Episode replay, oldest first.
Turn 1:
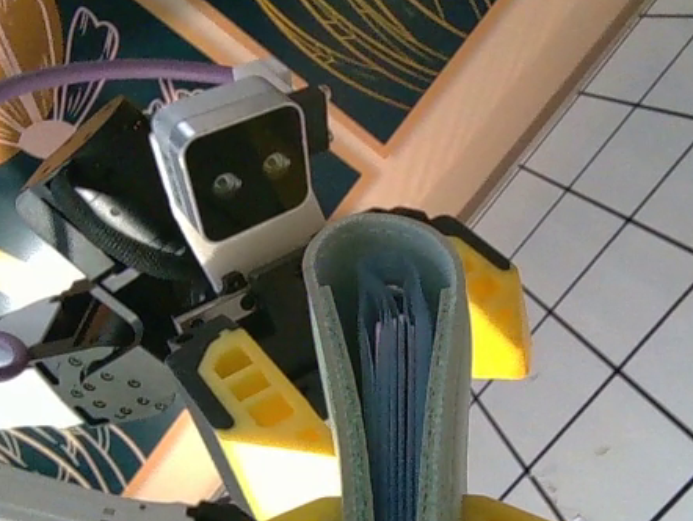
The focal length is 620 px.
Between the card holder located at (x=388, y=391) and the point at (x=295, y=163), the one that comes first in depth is the card holder located at (x=388, y=391).
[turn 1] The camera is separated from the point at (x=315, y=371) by 9.2 inches.
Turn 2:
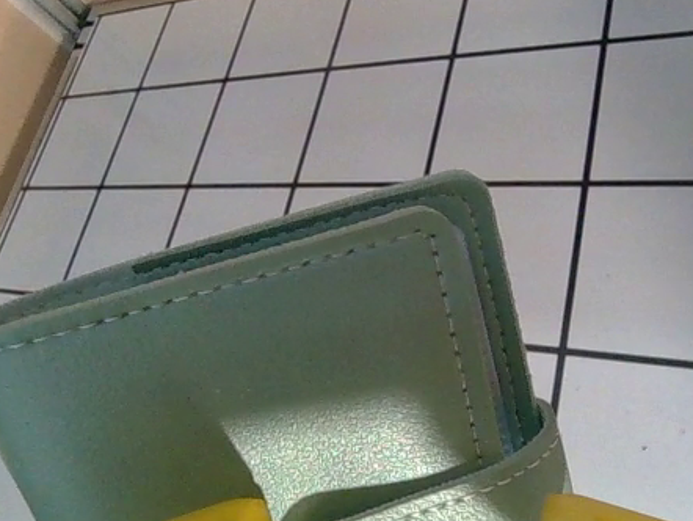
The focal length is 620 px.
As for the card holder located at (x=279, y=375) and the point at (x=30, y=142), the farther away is the point at (x=30, y=142).
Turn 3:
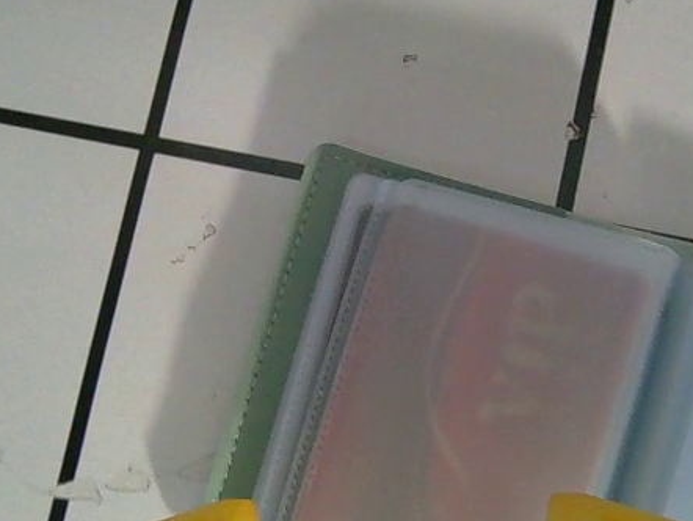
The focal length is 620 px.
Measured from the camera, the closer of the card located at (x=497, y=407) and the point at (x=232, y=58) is the card located at (x=497, y=407).
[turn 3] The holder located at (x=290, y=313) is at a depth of 5.6 inches.
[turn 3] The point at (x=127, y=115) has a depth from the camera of 6.2 inches.
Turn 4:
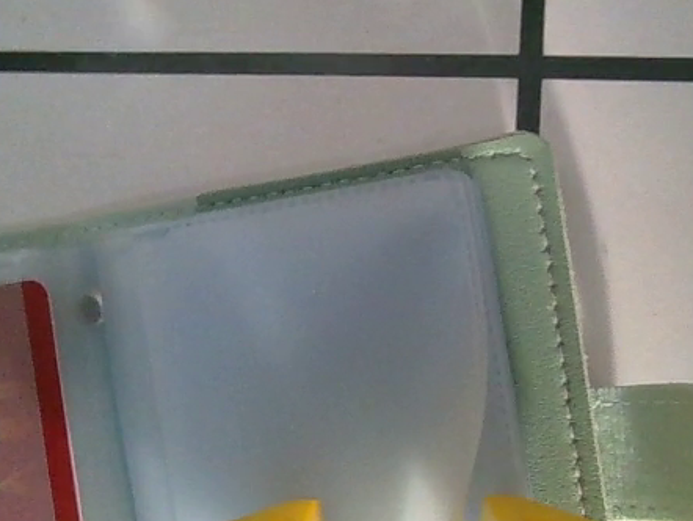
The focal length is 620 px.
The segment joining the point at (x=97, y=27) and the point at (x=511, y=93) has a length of 2.9 inches.
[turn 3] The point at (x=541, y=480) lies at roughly 4.7 inches from the camera.
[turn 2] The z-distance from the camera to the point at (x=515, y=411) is 3.6 inches.
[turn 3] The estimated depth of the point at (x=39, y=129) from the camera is 6.4 inches.
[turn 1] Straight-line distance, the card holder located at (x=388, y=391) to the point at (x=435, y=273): 0.8 inches.
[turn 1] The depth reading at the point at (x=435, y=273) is 3.7 inches.
